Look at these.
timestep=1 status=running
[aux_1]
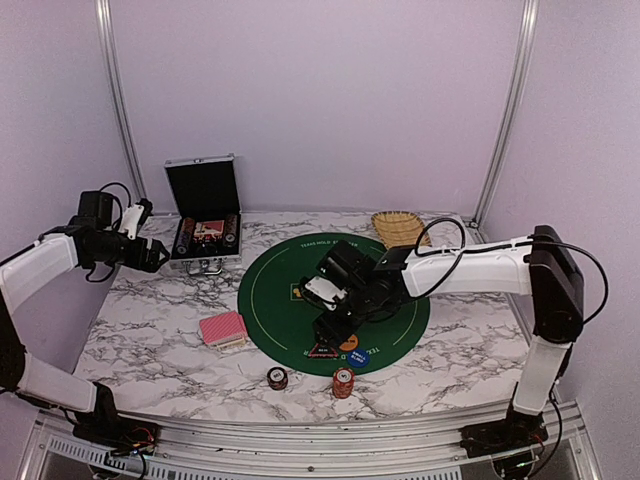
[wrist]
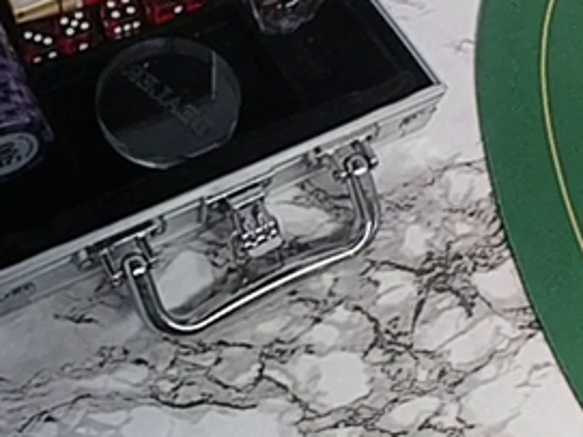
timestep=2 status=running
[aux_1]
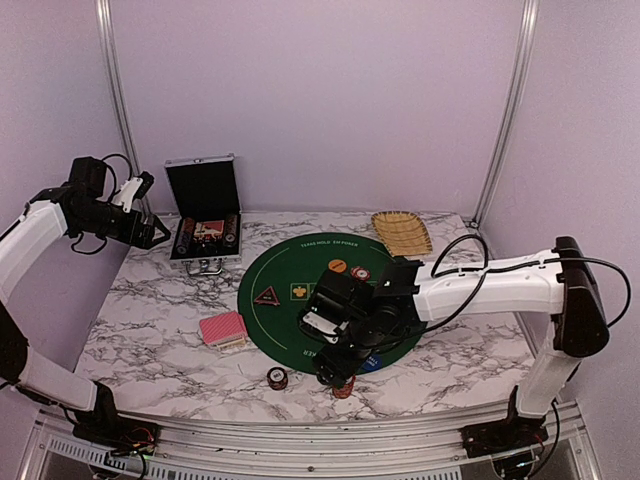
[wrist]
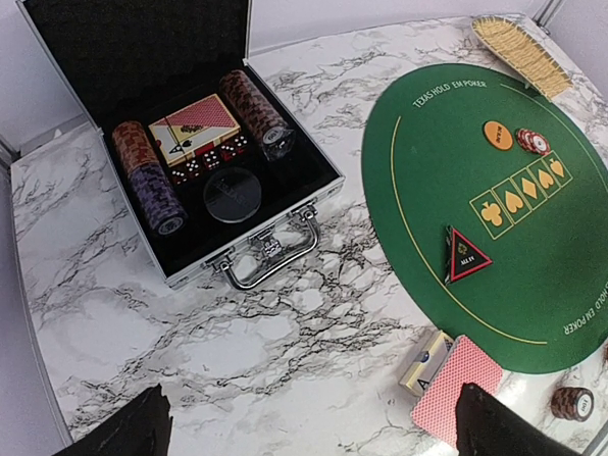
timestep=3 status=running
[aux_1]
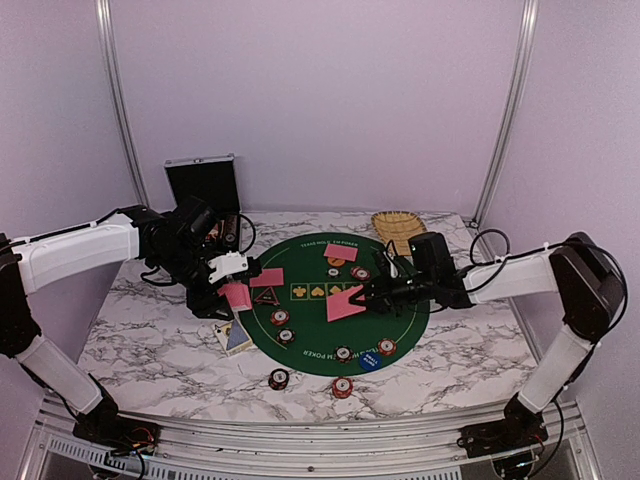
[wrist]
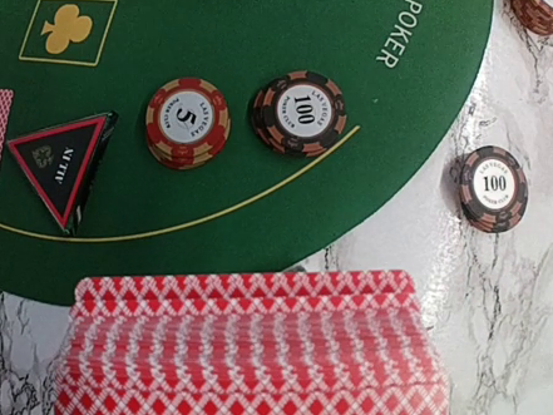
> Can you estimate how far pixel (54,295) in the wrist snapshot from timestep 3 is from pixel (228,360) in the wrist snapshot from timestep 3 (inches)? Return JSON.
{"value_in": 7.3}
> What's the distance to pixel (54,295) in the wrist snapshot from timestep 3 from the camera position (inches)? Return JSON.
{"value_in": 8.1}
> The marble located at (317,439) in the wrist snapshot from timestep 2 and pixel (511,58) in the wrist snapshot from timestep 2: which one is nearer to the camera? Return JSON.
{"value": "marble located at (317,439) in the wrist snapshot from timestep 2"}
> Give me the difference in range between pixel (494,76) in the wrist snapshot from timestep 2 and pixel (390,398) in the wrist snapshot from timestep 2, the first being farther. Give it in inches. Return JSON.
{"value_in": 7.7}
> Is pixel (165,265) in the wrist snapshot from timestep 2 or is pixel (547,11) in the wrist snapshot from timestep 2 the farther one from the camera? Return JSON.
{"value": "pixel (547,11) in the wrist snapshot from timestep 2"}
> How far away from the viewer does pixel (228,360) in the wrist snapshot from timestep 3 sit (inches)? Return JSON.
{"value_in": 2.4}
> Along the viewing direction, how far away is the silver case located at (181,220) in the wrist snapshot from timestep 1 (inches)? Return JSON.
{"value_in": 10.7}
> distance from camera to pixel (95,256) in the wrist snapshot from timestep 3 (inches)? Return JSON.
{"value_in": 8.1}
